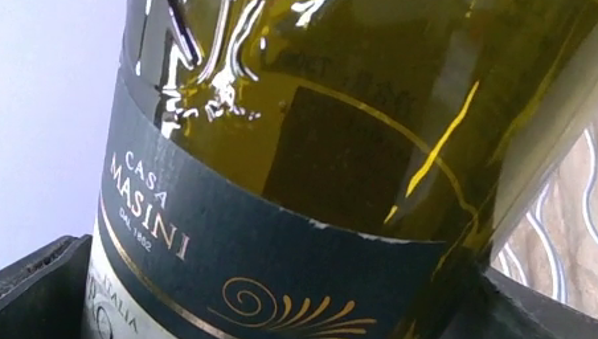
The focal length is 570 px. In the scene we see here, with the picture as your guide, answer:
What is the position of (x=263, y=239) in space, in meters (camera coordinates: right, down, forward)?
(-0.005, 0.010, 0.079)

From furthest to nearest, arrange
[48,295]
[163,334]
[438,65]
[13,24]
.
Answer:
[13,24], [48,295], [163,334], [438,65]

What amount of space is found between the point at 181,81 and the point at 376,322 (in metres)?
0.050

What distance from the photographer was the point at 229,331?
0.292ft

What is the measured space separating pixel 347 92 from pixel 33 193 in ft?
2.022

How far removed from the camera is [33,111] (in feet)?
1.926

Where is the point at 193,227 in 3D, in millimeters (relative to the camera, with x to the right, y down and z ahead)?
(-15, 8, 80)

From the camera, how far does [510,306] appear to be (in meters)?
0.097

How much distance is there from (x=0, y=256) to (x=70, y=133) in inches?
6.24

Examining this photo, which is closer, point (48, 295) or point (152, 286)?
point (152, 286)

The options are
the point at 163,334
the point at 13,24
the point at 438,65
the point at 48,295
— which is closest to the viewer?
the point at 438,65

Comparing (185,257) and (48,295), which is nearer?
(185,257)

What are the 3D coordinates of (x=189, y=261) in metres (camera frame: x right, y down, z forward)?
(-0.016, 0.013, 0.083)

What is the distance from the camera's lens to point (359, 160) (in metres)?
0.074

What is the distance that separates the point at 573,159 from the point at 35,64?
0.509m

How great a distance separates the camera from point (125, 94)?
0.085 m

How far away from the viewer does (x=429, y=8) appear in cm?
6.7

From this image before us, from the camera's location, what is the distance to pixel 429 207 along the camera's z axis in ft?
0.260

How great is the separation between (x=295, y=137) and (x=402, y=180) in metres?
0.016

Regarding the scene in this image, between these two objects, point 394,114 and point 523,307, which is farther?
point 523,307

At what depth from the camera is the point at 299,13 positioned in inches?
2.70

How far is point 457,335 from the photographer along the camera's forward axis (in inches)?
4.74

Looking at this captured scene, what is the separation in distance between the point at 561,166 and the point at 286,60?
420 mm
